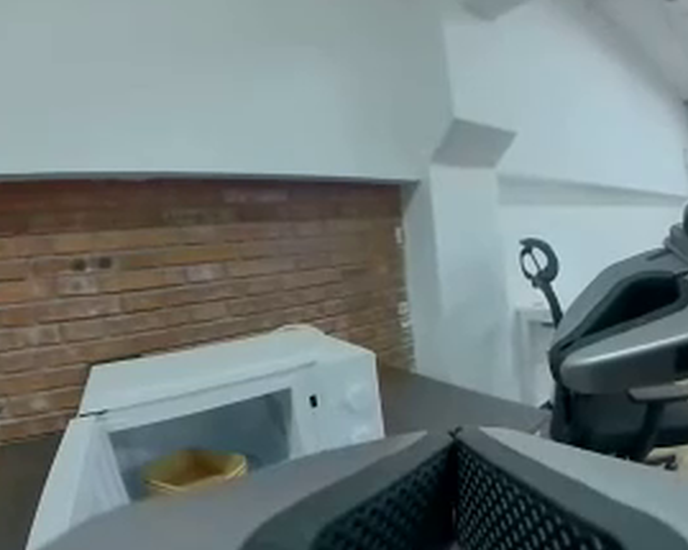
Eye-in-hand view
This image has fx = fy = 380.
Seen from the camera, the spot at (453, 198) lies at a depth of 1.48 metres.
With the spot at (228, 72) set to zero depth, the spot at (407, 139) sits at 0.34 metres.
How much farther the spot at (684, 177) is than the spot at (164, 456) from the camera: 3.16 metres.
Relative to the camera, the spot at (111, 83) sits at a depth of 0.94 metres.
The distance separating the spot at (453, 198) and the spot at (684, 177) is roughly 5.02 metres.
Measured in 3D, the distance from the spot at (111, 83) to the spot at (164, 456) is 0.90 metres.
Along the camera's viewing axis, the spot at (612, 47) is 2.70 metres out.
